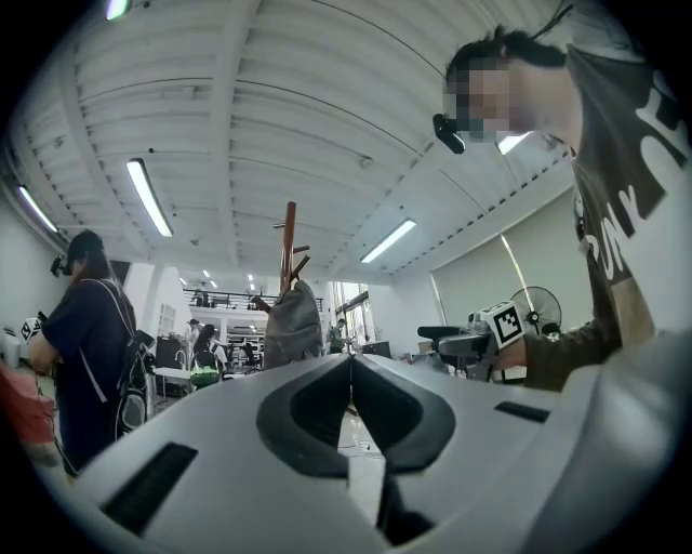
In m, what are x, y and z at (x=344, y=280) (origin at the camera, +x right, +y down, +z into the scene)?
(-0.077, 0.129, 3.810)

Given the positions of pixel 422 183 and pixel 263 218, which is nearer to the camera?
pixel 422 183

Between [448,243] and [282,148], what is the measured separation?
130.96 inches

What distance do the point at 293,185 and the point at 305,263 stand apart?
1.662 meters

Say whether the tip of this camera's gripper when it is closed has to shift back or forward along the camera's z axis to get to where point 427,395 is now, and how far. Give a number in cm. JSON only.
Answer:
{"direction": "back", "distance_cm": 5.2}

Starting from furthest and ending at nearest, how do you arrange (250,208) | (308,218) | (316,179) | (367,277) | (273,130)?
(367,277)
(308,218)
(250,208)
(316,179)
(273,130)

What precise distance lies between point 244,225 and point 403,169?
7.325 ft

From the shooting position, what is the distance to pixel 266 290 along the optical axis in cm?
491.7

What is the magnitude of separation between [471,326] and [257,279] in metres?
5.116

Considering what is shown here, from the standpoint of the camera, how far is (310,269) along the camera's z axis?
345.2 centimetres

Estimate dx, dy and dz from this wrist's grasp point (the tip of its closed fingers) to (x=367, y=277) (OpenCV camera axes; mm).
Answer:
(481, 3, 3973)

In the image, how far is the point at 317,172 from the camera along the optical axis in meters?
1.557

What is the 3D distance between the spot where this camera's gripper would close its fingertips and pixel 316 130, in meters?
1.707

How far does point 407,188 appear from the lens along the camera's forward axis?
1.851 m

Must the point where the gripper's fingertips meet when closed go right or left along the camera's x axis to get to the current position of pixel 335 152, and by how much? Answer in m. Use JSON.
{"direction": "left", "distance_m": 0.124}

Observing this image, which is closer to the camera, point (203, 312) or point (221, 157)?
point (221, 157)

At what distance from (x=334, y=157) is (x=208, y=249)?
2.657 meters

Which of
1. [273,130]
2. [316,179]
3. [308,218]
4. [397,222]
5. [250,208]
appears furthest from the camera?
[397,222]

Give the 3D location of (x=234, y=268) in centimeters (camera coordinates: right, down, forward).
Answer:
(-217.7, -12.3, 276.5)

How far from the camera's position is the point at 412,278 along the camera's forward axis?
153.83 inches

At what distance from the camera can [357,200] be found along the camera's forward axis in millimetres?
1997

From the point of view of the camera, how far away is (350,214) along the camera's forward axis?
2226mm

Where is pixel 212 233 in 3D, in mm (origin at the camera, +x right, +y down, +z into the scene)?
(-2103, -657, 2074)

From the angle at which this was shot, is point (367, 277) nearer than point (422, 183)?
No

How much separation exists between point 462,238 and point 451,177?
156.5 cm

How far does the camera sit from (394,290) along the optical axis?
442.8 cm

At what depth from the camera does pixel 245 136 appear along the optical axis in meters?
1.054
